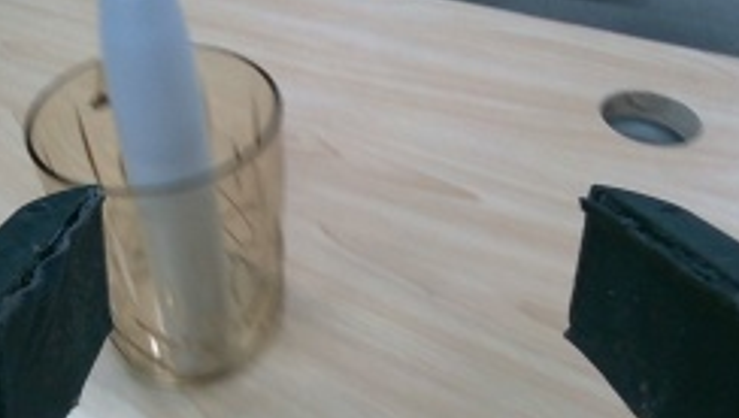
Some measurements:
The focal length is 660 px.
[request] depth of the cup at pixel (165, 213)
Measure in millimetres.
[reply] 183 millimetres, roughly.
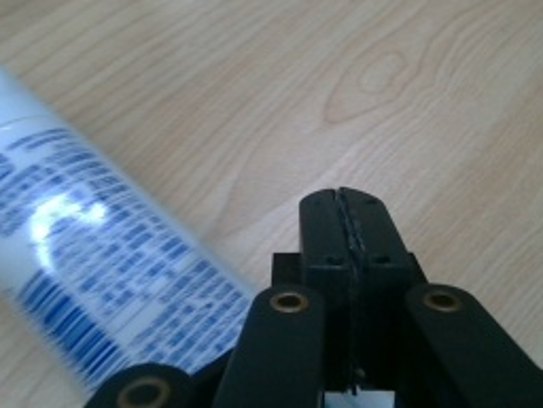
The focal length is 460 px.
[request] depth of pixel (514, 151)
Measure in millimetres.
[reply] 160 millimetres, roughly.
